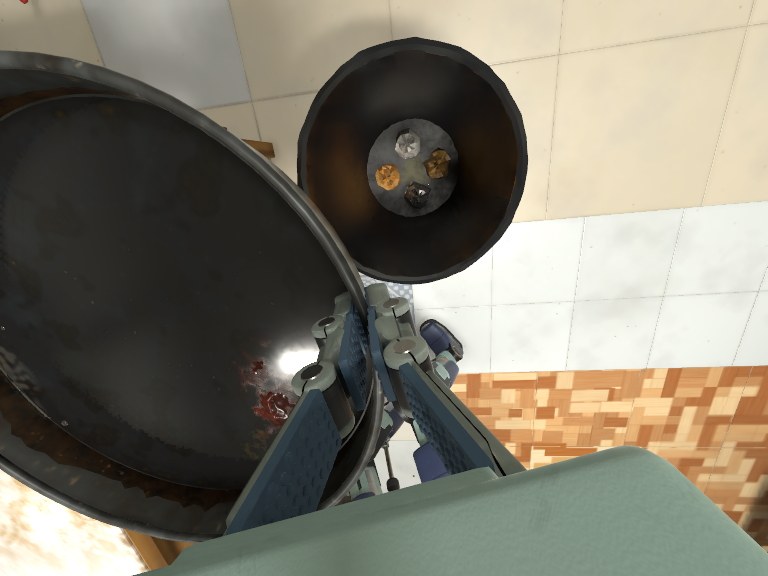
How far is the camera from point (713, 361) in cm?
113.9

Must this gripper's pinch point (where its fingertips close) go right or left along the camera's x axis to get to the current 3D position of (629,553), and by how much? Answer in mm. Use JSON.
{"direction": "right", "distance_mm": 34}

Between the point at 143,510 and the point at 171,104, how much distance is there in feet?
1.02

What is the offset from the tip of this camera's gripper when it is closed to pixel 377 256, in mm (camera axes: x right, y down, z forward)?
(-5, -86, 510)

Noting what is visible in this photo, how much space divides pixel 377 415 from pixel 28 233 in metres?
0.24

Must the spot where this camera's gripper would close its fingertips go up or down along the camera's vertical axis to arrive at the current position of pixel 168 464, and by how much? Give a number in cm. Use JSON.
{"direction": "down", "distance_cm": 13.5}

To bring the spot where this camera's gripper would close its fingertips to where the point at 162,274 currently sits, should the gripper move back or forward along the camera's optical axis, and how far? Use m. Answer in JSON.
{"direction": "forward", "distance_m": 0.028}

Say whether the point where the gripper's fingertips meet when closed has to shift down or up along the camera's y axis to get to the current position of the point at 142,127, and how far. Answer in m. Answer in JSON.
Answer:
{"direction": "up", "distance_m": 0.102}

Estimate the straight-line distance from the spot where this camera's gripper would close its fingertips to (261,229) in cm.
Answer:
8.0

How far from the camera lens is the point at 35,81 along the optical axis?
0.15 meters

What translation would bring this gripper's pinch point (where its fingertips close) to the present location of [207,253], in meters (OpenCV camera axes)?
(-0.097, -0.038, 0.020)

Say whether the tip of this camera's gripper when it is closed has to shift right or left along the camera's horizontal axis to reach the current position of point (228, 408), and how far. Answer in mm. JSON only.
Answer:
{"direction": "left", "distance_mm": 108}

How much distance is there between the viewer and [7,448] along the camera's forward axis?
0.24 metres

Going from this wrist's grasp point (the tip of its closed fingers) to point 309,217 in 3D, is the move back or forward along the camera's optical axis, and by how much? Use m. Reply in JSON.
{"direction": "back", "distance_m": 0.033}

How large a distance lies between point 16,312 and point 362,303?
26.1 centimetres

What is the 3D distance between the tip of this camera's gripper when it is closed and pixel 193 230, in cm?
11.6

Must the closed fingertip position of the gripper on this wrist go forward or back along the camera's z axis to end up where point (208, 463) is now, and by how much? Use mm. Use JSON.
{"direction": "forward", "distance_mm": 93}

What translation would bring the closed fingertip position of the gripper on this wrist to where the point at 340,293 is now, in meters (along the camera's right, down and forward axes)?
(-0.017, -0.014, 0.021)

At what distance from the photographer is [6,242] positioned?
200 mm

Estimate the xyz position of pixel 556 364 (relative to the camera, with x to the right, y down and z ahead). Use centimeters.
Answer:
(67.0, 29.7, 120.9)
